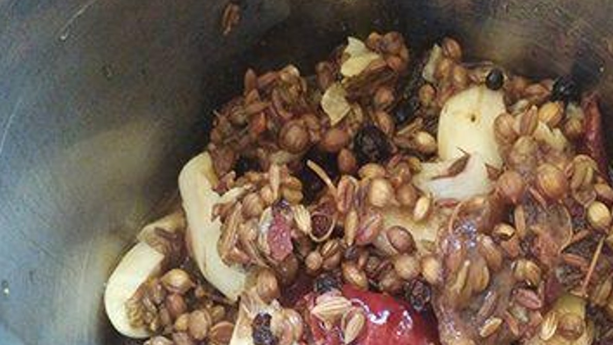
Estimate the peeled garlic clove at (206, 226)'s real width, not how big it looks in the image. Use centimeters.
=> 0.9 centimeters
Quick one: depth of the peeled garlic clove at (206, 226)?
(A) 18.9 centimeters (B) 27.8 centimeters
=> B
